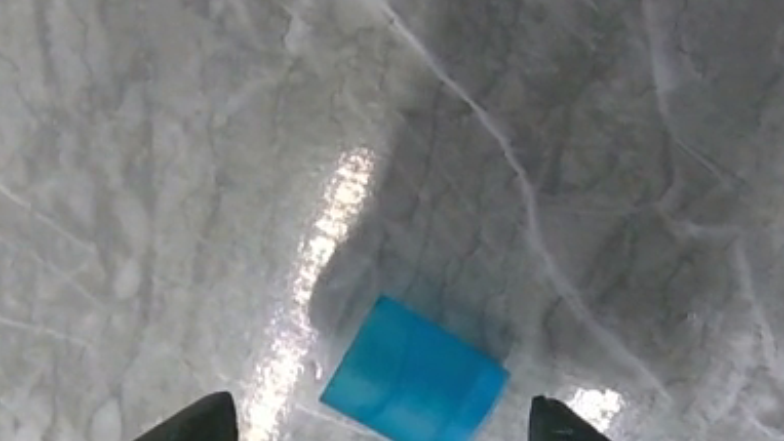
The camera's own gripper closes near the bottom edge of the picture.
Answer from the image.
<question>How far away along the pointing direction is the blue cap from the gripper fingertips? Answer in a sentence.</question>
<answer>The blue cap lies ahead of the gripper tips, along the gripper axis, by 1.1 centimeters.</answer>
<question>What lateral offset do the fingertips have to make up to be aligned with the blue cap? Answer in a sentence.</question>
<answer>The left-right offset of the blue cap with respect to the end effector is 0.6 centimeters to the right.</answer>
